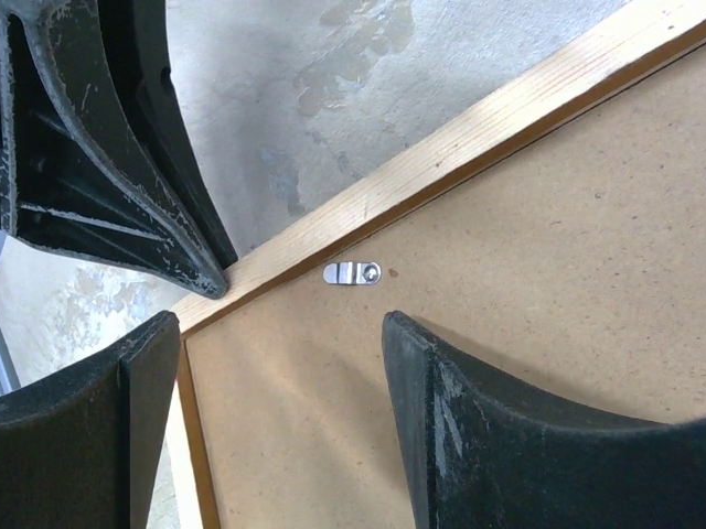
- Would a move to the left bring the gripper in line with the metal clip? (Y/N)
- N
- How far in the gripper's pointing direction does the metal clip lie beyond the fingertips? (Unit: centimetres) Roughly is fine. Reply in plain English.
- Along where the gripper points, the separation between its tips and the metal clip is 2 centimeters.
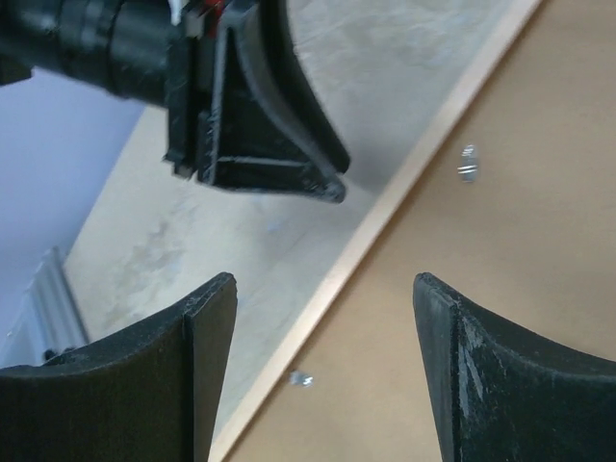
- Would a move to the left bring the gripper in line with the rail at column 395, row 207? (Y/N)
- N
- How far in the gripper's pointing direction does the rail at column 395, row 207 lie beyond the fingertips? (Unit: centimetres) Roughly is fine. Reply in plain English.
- Along where the gripper points, the separation between its tips and the rail at column 395, row 207 is 9 centimeters.
